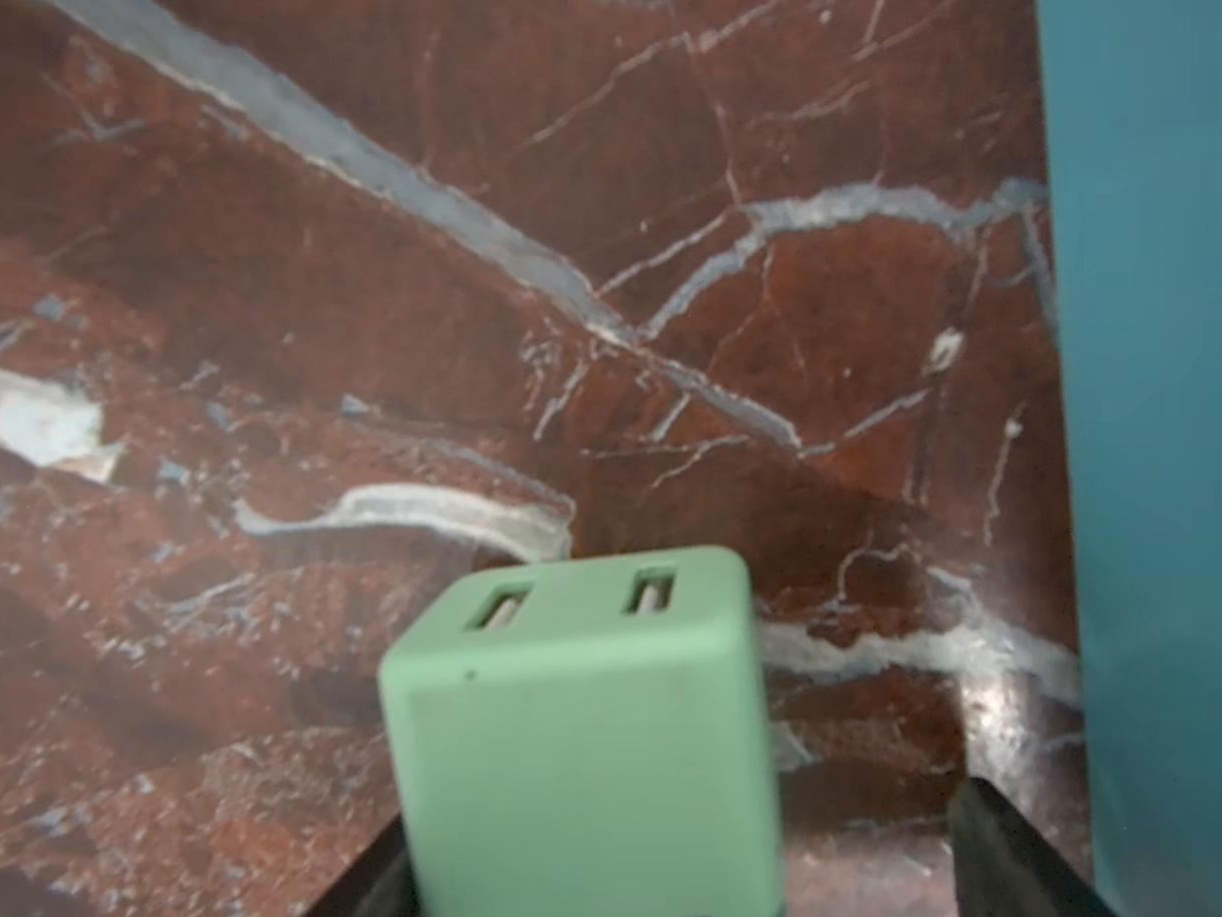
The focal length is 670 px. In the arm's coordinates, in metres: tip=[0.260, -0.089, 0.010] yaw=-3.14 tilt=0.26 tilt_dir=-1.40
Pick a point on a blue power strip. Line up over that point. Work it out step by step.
Blue power strip: at (1206, 462)
Going straight down, the gripper lands at: (704, 826)
Offset right in the picture ≈ 0.045 m
Offset up in the picture ≈ 0.055 m
Picture right, in the arm's axes = (cos(yaw), sin(yaw)) = (cos(-3.14), sin(-3.14)) = (-1.000, -0.002)
Picture up, in the arm's axes = (-sin(yaw), cos(yaw)) = (0.002, -1.000)
Move = offset right × picture right + offset up × picture up = 0.045 × (-1.000, -0.002) + 0.055 × (0.002, -1.000) = (-0.045, -0.055) m
Goal = tip + move = (0.260, -0.089) + (-0.045, -0.055) = (0.215, -0.144) m
Length of the move = √((-0.045)² + (-0.055)²) = 0.071 m
Lined up already (within 0.02 m)? 0.071 ≥ 0.02, so no
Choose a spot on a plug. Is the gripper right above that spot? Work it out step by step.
Plug: at (584, 775)
Going straight down, the gripper lands at: (704, 826)
Offset right in the picture ≈ -0.011 m
Offset up in the picture ≈ 0.024 m
Picture right, in the arm's axes = (cos(yaw), sin(yaw)) = (cos(-3.14), sin(-3.14)) = (-1.000, -0.002)
Picture up, in the arm's axes = (-sin(yaw), cos(yaw)) = (0.002, -1.000)
Move = offset right × picture right + offset up × picture up = -0.011 × (-1.000, -0.002) + 0.024 × (0.002, -1.000) = (0.011, -0.024) m
Goal = tip + move = (0.260, -0.089) + (0.011, -0.024) = (0.271, -0.113) m
Length of the move = √(0.011² + (-0.024)²) = 0.026 m
Lined up (within 0.02 m)? 0.026 ≥ 0.02, so no
